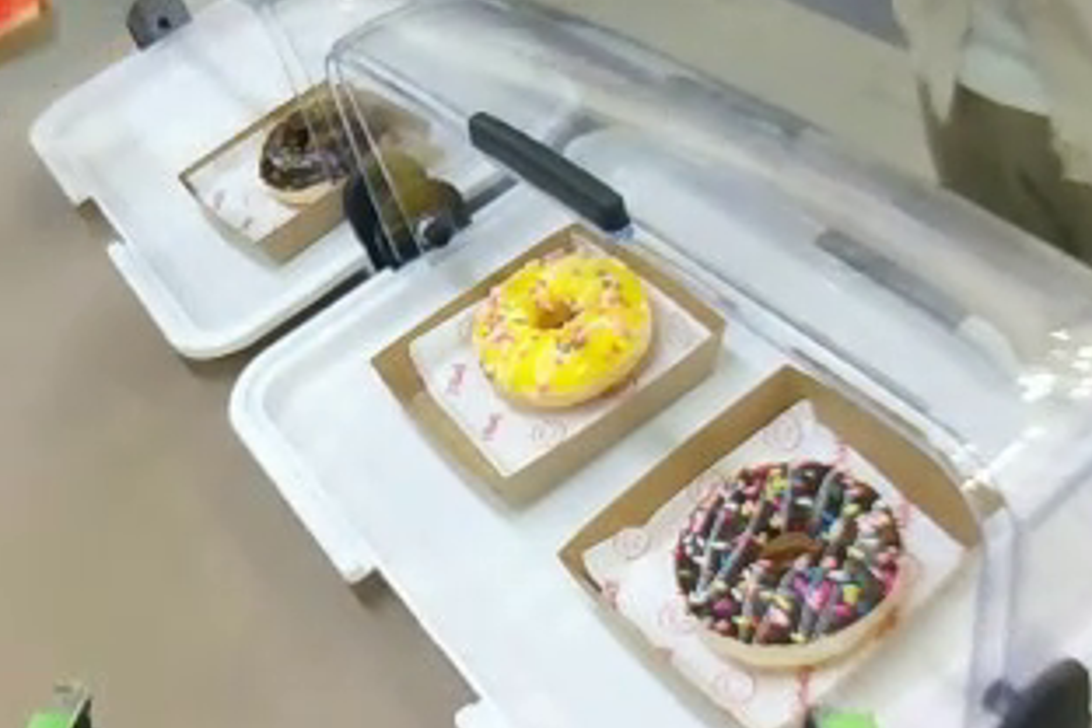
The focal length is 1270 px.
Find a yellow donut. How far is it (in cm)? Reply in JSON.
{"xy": [565, 330], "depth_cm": 63.4}
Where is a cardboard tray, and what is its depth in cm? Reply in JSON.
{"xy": [393, 362], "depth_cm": 67.2}
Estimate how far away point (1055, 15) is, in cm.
68.3
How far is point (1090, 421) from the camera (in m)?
0.338
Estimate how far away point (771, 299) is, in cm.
39.2
